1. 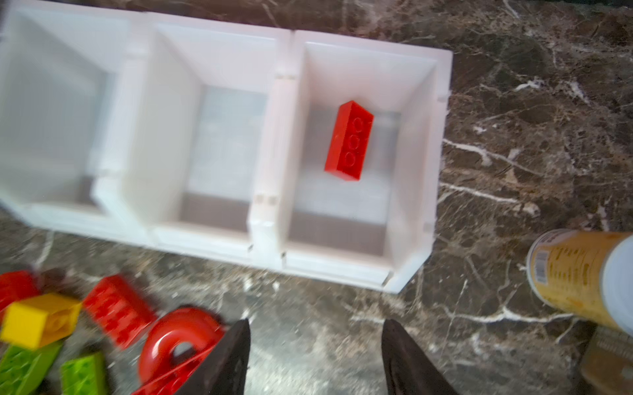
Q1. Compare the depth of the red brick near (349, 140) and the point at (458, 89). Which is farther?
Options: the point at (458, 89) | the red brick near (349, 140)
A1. the point at (458, 89)

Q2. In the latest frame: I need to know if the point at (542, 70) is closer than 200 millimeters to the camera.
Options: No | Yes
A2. No

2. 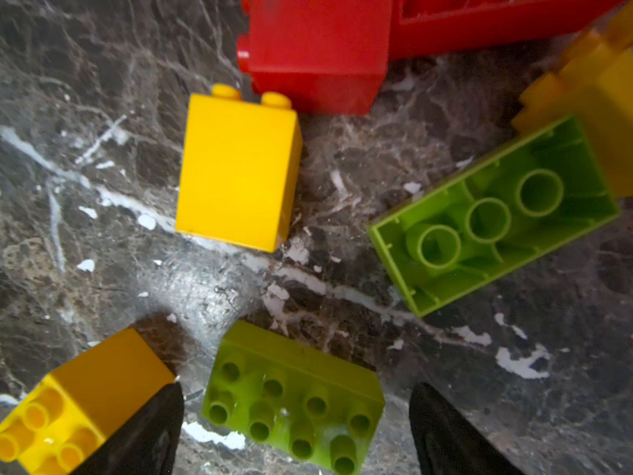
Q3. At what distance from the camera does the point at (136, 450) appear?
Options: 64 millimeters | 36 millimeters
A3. 64 millimeters

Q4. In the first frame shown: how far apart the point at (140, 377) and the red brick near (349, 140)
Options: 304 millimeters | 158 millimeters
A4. 304 millimeters

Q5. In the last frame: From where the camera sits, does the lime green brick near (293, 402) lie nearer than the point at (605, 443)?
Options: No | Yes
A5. Yes

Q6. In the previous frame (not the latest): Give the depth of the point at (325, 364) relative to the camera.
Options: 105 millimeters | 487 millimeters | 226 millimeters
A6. 226 millimeters

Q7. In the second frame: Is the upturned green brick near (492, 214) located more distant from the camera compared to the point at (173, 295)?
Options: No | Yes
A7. No

